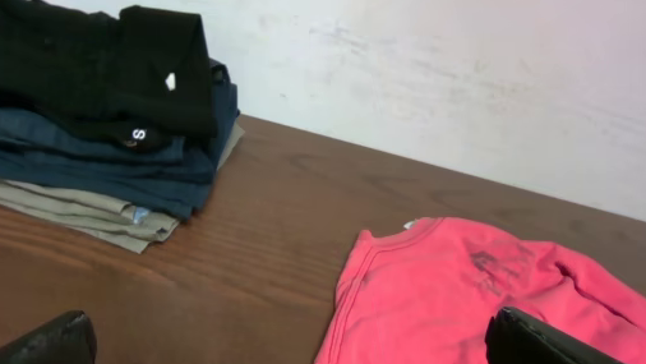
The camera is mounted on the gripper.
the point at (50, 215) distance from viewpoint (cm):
32.1
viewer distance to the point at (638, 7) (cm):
57.7
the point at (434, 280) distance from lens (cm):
42.1
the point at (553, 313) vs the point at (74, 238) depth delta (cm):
12.6
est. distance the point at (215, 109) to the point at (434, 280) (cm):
28.2
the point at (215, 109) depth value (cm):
42.3
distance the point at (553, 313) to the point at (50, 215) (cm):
48.6
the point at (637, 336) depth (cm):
43.8
